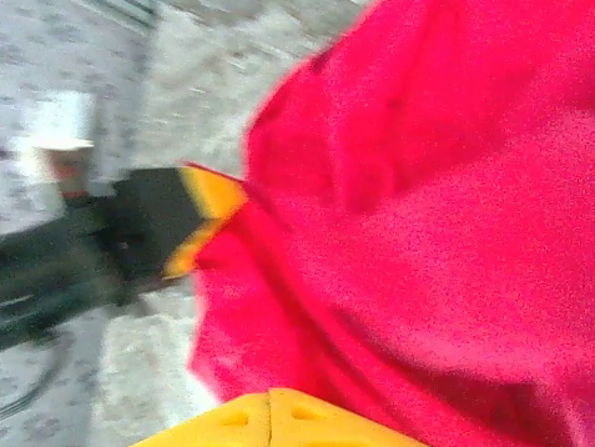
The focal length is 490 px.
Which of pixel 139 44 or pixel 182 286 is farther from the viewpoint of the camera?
pixel 139 44

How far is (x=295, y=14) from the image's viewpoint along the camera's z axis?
0.449 m

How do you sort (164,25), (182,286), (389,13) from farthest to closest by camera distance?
(164,25)
(182,286)
(389,13)

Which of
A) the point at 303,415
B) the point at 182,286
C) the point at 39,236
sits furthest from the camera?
the point at 182,286

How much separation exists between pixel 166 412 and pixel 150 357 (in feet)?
0.209

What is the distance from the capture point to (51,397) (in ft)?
2.006

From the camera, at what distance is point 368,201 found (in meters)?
0.325

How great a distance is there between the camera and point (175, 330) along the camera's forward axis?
0.491 metres

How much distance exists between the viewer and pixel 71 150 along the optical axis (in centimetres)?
25.8

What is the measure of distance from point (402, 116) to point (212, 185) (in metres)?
0.134

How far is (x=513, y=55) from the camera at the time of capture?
0.285m

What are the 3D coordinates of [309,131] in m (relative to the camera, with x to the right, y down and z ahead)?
(0.009, -0.071, 0.383)

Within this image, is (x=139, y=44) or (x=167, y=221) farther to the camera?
(x=139, y=44)

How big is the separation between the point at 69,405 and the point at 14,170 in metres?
0.317

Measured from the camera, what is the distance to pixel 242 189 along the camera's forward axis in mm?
303

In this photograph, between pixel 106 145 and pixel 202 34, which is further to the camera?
pixel 106 145

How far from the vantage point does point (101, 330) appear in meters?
0.612

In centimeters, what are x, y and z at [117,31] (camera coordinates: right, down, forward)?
(-25.6, -27.3, 68.0)

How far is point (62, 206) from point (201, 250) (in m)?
0.081

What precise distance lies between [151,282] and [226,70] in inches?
12.31

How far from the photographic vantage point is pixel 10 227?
575 mm

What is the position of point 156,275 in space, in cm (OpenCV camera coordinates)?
(-7.5, 2.8, 25.6)
